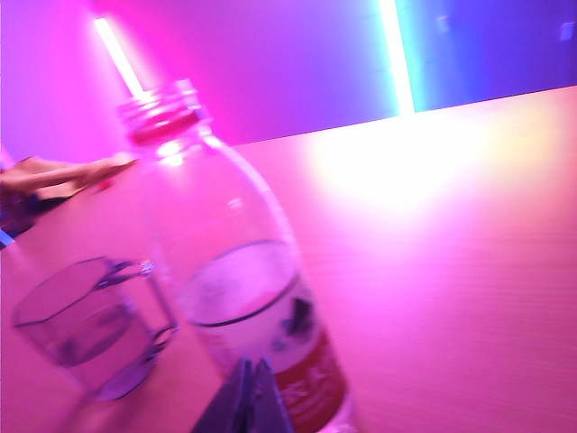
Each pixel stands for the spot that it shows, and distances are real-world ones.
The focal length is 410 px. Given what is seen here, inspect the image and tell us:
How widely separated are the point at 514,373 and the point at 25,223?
992 millimetres

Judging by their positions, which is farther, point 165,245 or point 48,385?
point 48,385

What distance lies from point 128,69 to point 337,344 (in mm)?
2359

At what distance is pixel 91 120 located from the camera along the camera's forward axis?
81.14 inches

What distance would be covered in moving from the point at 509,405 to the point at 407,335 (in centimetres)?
8.3

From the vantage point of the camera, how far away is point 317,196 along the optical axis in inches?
22.05

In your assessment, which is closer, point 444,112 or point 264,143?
point 444,112

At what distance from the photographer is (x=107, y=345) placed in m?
0.33

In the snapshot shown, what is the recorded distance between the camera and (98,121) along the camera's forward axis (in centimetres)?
209.8

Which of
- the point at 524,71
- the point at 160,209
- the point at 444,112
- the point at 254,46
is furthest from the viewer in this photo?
the point at 254,46

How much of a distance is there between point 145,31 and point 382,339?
241.7cm

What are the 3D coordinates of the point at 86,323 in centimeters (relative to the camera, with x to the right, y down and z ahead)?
(-16.0, 8.3, 31.8)

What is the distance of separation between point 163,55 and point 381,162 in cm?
208.0

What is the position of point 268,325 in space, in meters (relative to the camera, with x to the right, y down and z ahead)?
(-0.012, 0.050, 0.187)

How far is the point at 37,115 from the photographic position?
71.48 inches

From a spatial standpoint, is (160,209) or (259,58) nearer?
(160,209)

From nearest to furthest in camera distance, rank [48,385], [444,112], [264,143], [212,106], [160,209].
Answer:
[160,209], [48,385], [444,112], [264,143], [212,106]

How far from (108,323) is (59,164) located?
927 mm

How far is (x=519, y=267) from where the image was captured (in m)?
0.33

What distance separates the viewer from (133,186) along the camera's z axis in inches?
35.81

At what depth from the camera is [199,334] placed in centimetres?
19.8

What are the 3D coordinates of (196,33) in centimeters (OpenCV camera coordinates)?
(-50.1, -93.9, 213.4)

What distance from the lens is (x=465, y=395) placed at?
0.834 feet
